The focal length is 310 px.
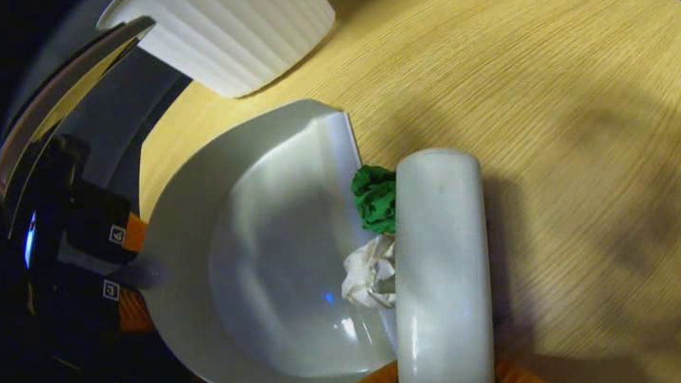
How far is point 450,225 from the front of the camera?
106 mm

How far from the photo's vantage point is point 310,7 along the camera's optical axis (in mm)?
269

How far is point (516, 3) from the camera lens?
202 millimetres

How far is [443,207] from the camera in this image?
109mm

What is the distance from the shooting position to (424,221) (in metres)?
0.111

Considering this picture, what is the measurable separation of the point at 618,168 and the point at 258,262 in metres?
0.252

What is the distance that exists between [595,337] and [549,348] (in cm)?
2.6

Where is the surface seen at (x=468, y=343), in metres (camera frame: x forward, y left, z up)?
(0.089, -0.043, -0.062)

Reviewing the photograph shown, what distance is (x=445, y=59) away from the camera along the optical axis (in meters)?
0.211

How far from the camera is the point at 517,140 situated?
0.509 feet

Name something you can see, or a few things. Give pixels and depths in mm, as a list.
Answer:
- broom (442, 273): 101 mm

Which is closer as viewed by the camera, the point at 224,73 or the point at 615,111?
the point at 615,111

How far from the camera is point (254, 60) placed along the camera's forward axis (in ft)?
0.939

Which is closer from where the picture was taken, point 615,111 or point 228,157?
point 615,111

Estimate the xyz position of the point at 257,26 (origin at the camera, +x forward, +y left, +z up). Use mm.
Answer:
(250, 96, 181)

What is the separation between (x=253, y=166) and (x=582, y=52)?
0.942 feet

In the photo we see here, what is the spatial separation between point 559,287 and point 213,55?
1.165 feet

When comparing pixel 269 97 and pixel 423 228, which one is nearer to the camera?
pixel 423 228
